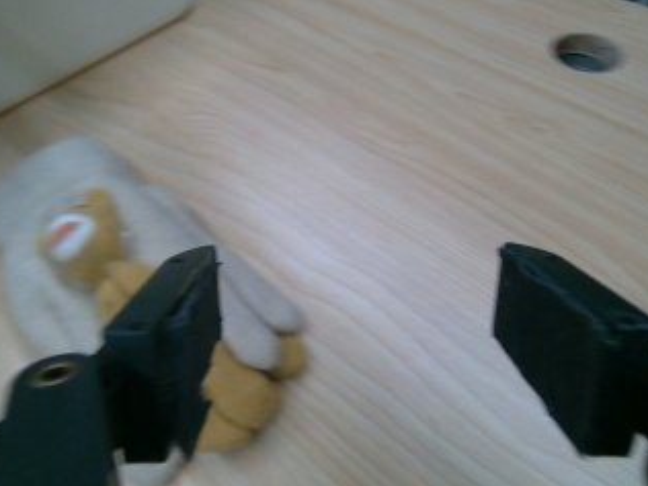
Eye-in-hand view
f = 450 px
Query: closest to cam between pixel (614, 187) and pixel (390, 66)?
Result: pixel (614, 187)
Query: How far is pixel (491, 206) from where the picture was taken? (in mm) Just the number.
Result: 263
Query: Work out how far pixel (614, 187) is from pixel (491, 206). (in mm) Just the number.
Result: 76
